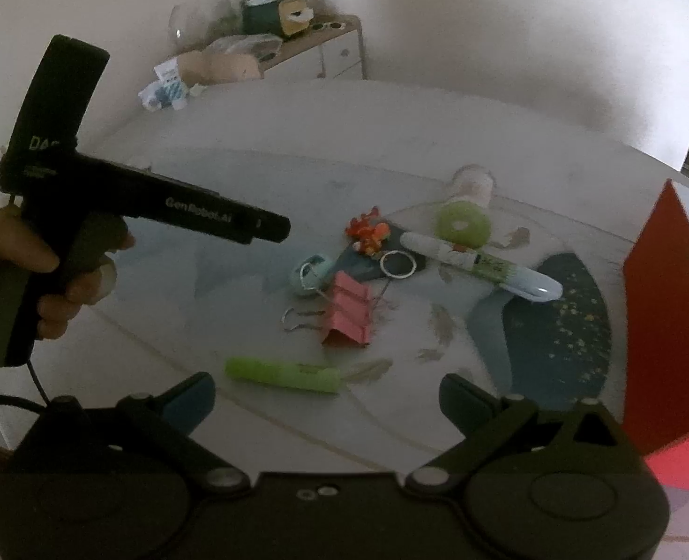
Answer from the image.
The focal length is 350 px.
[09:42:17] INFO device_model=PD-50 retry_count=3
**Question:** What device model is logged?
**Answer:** PD-50

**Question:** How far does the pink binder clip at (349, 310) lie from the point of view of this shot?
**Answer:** About 24.5 centimeters

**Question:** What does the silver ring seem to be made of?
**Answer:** It seems to be made of metal.

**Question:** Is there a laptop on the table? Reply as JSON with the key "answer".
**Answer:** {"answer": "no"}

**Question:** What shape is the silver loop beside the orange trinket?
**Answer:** It is a round ring.

